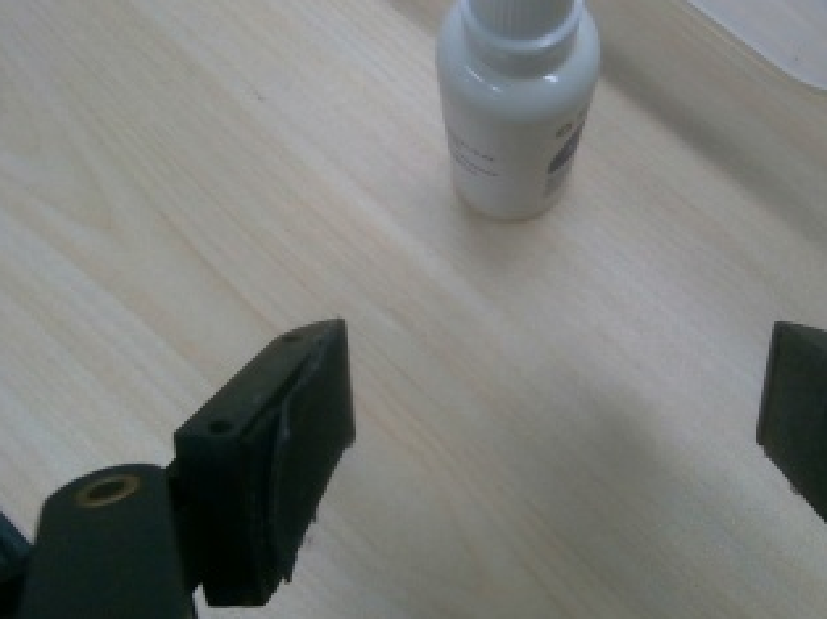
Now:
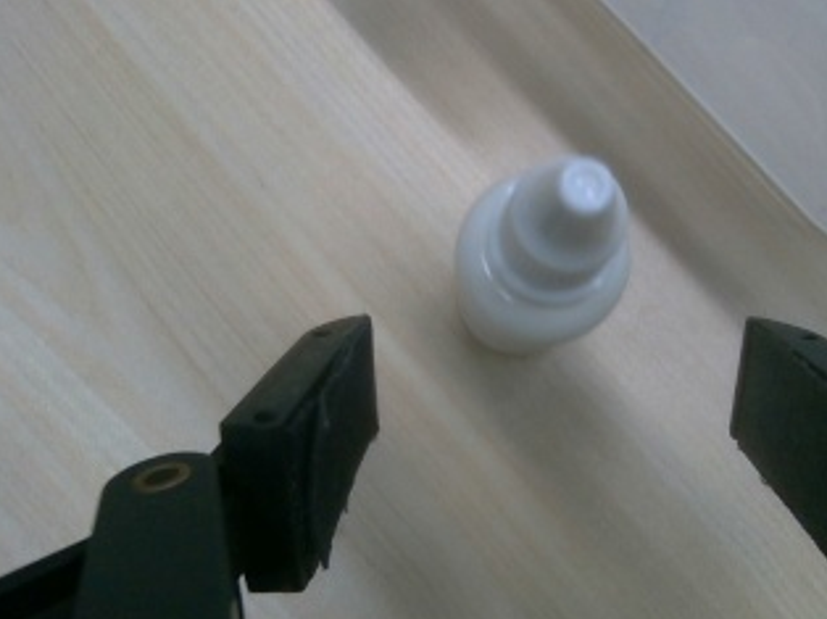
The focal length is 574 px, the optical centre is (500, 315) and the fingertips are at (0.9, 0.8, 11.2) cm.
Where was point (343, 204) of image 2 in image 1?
[336, 105]
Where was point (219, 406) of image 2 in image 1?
[232, 300]
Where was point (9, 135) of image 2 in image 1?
[26, 80]
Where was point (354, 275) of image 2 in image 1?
[351, 166]
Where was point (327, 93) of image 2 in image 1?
[313, 12]
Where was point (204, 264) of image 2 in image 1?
[210, 172]
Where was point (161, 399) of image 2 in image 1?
[177, 295]
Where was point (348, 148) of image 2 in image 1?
[336, 57]
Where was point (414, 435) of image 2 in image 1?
[424, 308]
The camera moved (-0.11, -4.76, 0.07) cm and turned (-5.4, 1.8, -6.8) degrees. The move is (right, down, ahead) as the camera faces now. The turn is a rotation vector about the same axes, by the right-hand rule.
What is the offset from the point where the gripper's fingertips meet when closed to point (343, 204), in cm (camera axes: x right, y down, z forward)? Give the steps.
Same point in image 1: (336, 105)
Lens distortion: small
Corrected for the turn = (336, 105) rotated by (5.4, -1.8, 6.8) degrees = (340, 19)
Disparity in y = 19 - 204 = -185 px
Pixels from centre = 19 - 315 = -296 px
Depth = (focal length * move down - pixels from centre * move ahead) / disparity = (574 * (-4.76) - (-296) * 0.07) / (-185) = (-2732.24 - (-20.72)) / (-185) = -2711.52 / (-185) = 14.7 cm
Right of the camera = (x - centre x) * depth / focal length = (343 - 500) * 14.7 / 574 = -4.0 cm
Down from the camera = (y - centre y) * depth / focal length = (204 - 315) * 14.7 / 574 = -2.8 cm
From the fingertips = (right, down, depth) - fingertips = (-4.0, -2.8, 14.7) - (0.9, 0.8, 11.2) = (-4.9, -3.6, 3.5) cm
Between the fingers? no
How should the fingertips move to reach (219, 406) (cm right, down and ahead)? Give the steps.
Same point in image 1: (232, 300)
Lens distortion: small
Corrected for the turn = (232, 300) rotated by (5.4, -1.8, 6.8) degrees = (214, 211)
Disparity in y = 211 - 406 = -195 px
Pixels from centre = 211 - 315 = -104 px
Depth = (focal length * move down - pixels from centre * move ahead) / disparity = (574 * (-4.76) - (-104) * 0.07) / (-195) = (-2732.24 - (-7.28)) / (-195) = -2724.96 / (-195) = 14.0 cm
Right of the camera = (x - centre x) * depth / focal length = (219 - 500) * 14.0 / 574 = -6.9 cm
Down from the camera = (y - centre y) * depth / focal length = (406 - 315) * 14.0 / 574 = 2.2 cm
From the fingertips = (right, down, depth) - fingertips = (-6.9, 2.2, 14.0) - (0.9, 0.8, 11.2) = (-7.8, 1.4, 2.8) cm
Between the fingers? no
